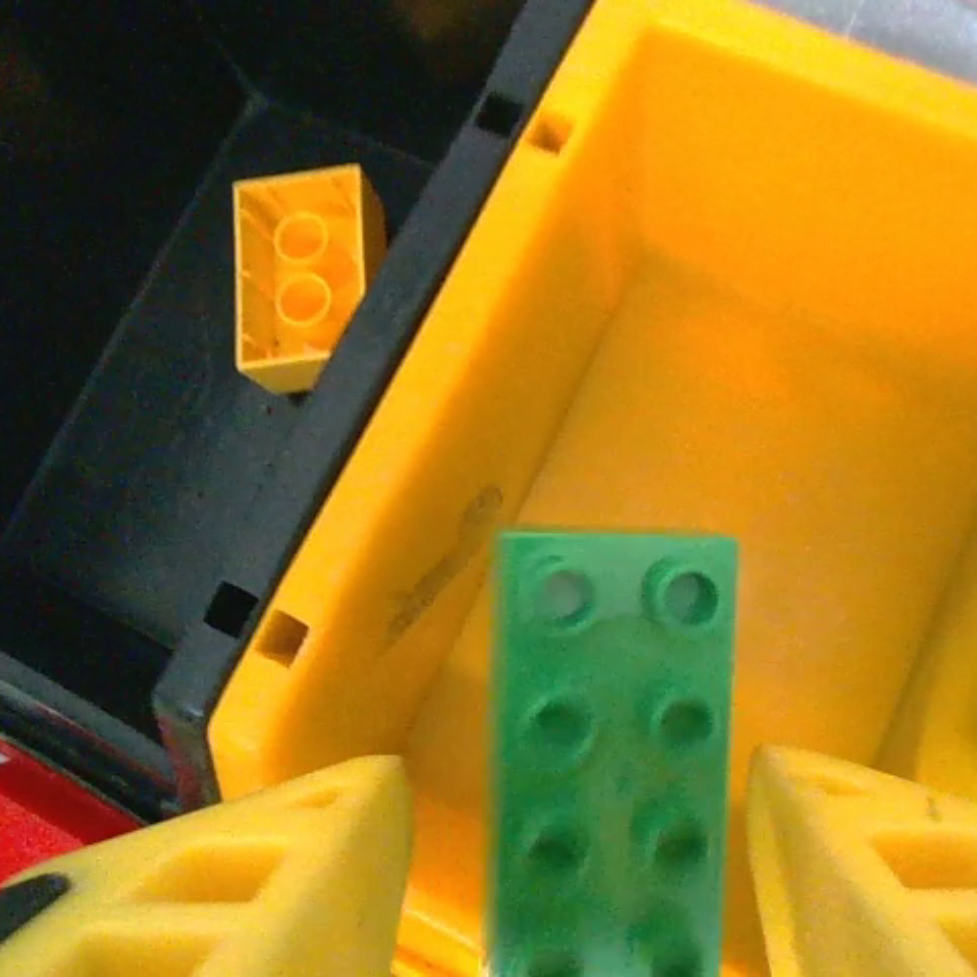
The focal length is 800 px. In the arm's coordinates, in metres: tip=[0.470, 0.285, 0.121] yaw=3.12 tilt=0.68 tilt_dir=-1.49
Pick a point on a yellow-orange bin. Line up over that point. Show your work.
Yellow-orange bin: pixel (833, 265)
Going straight down, the gripper lands at: (580, 788)
Gap right in the picture ≈ 0.052 m
Gap up in the picture ≈ 0.100 m
Picture right, in the arm's axes = (cos(yaw), sin(yaw)) = (cos(3.12), sin(3.12)) = (-1.000, 0.022)
Picture up, in the arm's axes = (-sin(yaw), cos(yaw)) = (-0.022, -1.000)
Move = gap right × picture right + gap up × picture up = 0.052 × (-1.000, 0.022) + 0.100 × (-0.022, -1.000) = (-0.054, -0.099) m
Target = tip + move = (0.470, 0.285) + (-0.054, -0.099) = (0.416, 0.186) m
Distance to move = √((-0.054)² + (-0.099)²) = 0.113 m
Lined up already (within 0.02 m)? 0.113 ≥ 0.02, so no
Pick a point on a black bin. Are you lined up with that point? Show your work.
Black bin: pixel (141, 509)
Going straight down, the gripper lands at: (580, 788)
Gap right in the picture ≈ -0.119 m
Gap up in the picture ≈ 0.057 m
Picture right, in the arm's axes = (cos(yaw), sin(yaw)) = (cos(3.12), sin(3.12)) = (-1.000, 0.022)
Picture up, in the arm's axes = (-sin(yaw), cos(yaw)) = (-0.022, -1.000)
Move = gap right × picture right + gap up × picture up = -0.119 × (-1.000, 0.022) + 0.057 × (-0.022, -1.000) = (0.118, -0.060) m
Target = tip + move = (0.470, 0.285) + (0.118, -0.060) = (0.588, 0.225) m
Distance to move = √(0.118² + (-0.060)²) = 0.132 m
Lined up (within 0.02 m)? 0.132 ≥ 0.02, so no
